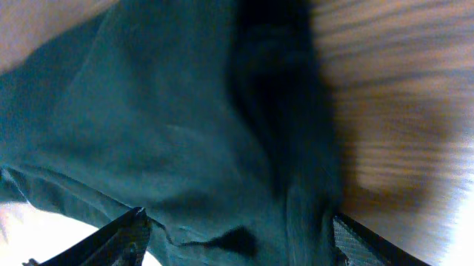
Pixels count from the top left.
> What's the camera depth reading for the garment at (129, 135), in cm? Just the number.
15.2
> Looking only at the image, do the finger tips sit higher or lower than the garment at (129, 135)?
lower
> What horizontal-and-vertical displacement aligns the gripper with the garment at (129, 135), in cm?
left 6.7; up 0.6
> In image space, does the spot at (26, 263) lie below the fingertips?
yes
